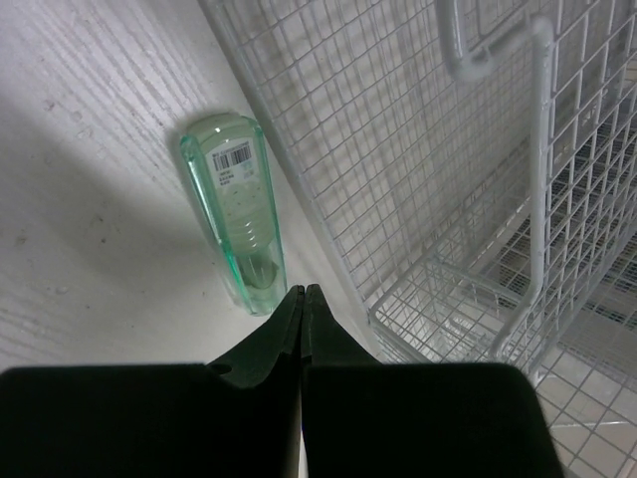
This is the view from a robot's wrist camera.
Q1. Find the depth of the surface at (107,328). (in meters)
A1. About 0.138 m.

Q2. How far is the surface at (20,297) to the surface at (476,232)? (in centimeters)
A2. About 26.0 cm.

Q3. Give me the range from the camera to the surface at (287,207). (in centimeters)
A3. About 16.6 cm.

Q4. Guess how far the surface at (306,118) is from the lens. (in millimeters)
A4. About 154 mm.

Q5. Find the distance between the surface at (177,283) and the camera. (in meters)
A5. About 0.148 m.

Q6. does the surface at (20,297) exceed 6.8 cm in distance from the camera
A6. Yes.

